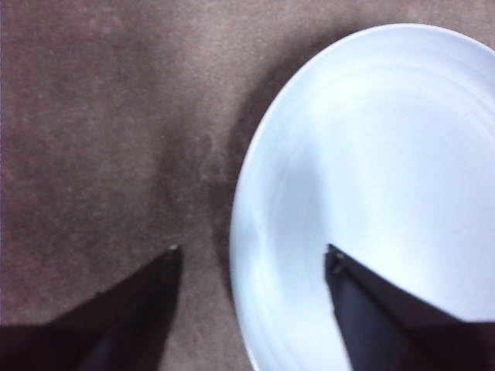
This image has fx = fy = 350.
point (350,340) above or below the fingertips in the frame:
below
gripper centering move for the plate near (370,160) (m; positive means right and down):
(0.060, -0.021)
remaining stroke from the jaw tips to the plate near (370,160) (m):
0.058
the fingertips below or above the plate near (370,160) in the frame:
below
